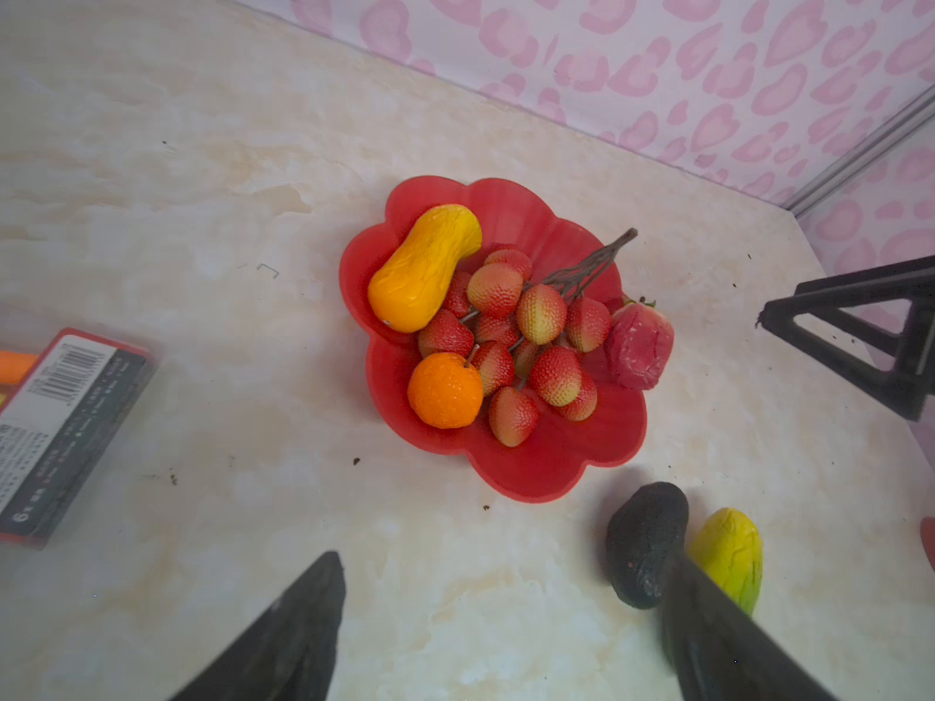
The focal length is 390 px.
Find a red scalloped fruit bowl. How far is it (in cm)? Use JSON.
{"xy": [532, 473], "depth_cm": 26.0}
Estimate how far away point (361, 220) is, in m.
0.334
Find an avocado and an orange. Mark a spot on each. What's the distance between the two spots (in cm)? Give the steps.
Avocado: at (645, 536), depth ≈ 26.3 cm
Orange: at (446, 385), depth ≈ 24.2 cm
Offset across the image ≈ 16.2 cm
Depth offset = 26.3 - 24.2 = 2.1 cm
Total distance = √(offset across the image² + depth offset²) = √(16.2² + 2.1²) = 16.3 cm
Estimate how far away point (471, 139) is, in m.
0.441
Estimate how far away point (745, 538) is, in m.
0.302
